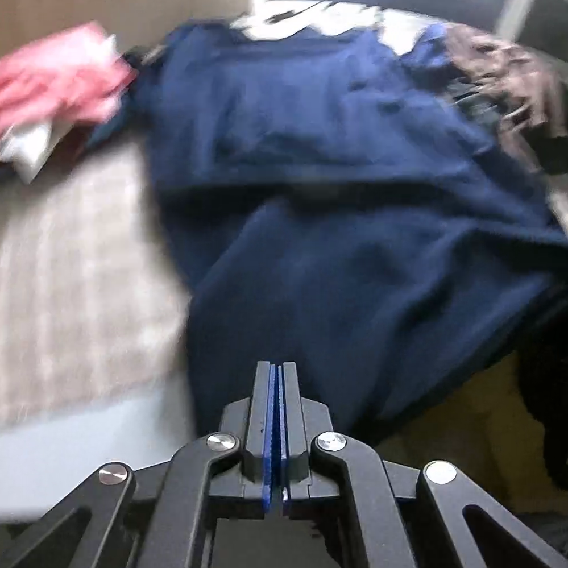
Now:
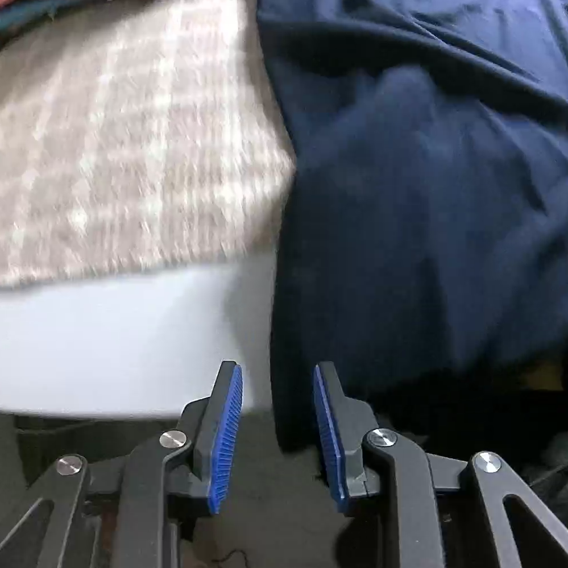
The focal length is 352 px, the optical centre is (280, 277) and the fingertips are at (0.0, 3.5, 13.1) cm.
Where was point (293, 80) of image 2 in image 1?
[183, 232]
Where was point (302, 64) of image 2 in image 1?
[188, 217]
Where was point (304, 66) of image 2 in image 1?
[190, 218]
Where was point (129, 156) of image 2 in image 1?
[73, 313]
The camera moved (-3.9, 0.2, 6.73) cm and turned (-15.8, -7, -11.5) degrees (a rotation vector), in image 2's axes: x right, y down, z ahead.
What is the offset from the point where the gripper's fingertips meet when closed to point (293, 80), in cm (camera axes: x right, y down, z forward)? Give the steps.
Same point in image 1: (183, 232)
Lens distortion: too large to triangulate
Estimated depth ≈ 18.8 cm
Right of the camera ≈ 0.8 cm
Down from the camera ≈ -11.9 cm
From the fingertips = (right, down, depth) - fingertips = (0.8, -11.9, 18.8) - (0.0, 3.5, 13.1) = (0.8, -15.4, 5.7) cm
Would the fingertips close on that exact spot? no
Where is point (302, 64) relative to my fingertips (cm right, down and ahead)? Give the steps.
Same point in image 1: (188, 217)
Lens distortion: too large to triangulate
Estimated depth ≈ 19.0 cm
Right of the camera ≈ 1.4 cm
Down from the camera ≈ -13.3 cm
From the fingertips = (right, down, depth) - fingertips = (1.4, -13.3, 19.0) - (0.0, 3.5, 13.1) = (1.4, -16.8, 5.9) cm
Would the fingertips close on that exact spot? no
